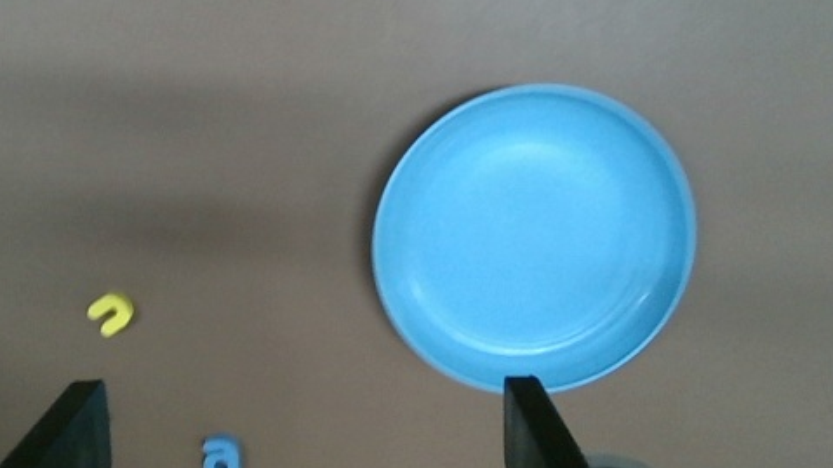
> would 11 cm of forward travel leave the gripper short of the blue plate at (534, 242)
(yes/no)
Yes.
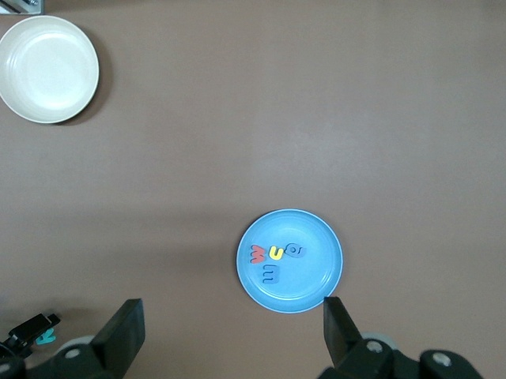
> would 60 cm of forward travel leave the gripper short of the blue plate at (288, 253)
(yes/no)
No.
